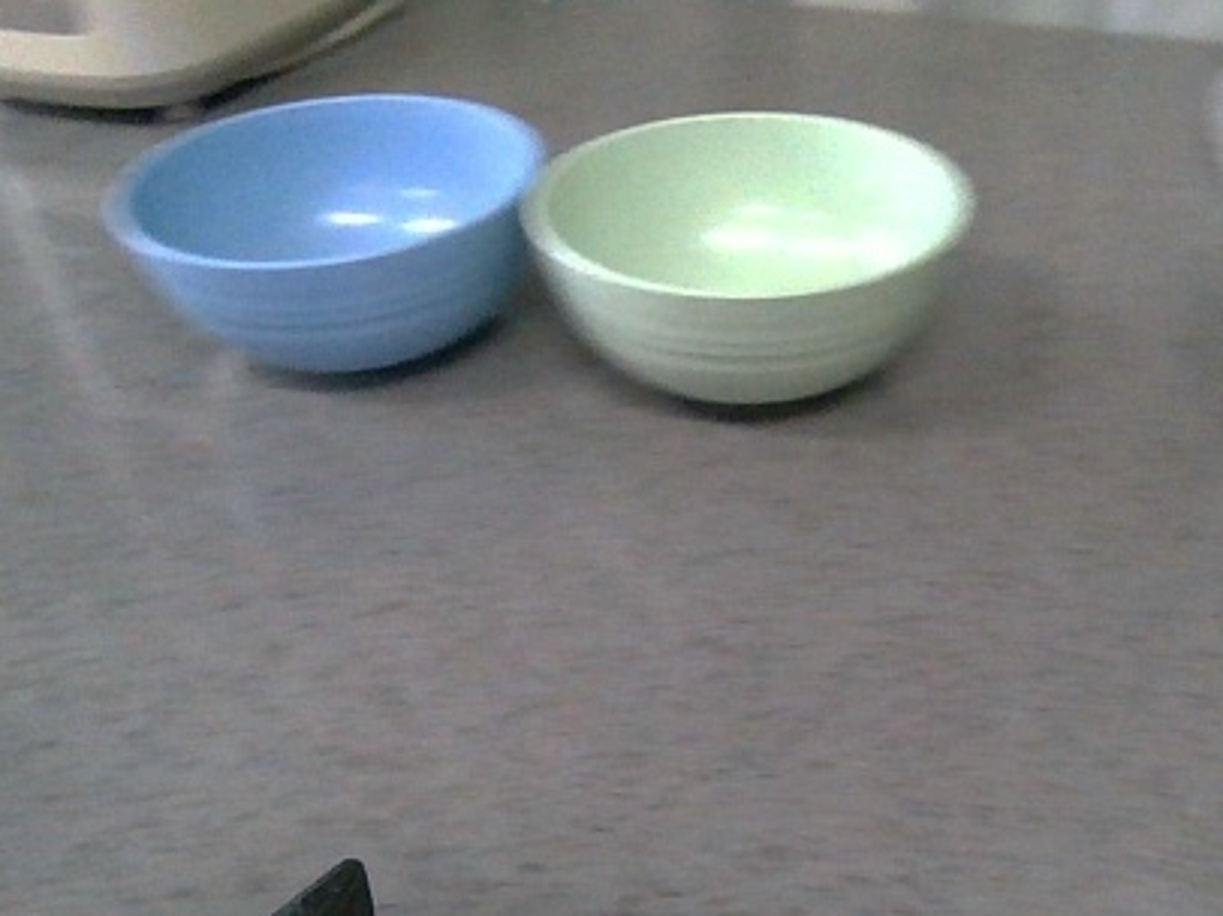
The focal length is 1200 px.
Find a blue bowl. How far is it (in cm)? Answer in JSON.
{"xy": [323, 233], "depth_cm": 43.4}
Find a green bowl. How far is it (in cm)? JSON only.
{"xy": [745, 257], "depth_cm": 43.0}
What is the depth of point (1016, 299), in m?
0.43
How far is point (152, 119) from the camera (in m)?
0.57
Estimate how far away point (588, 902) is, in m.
0.24
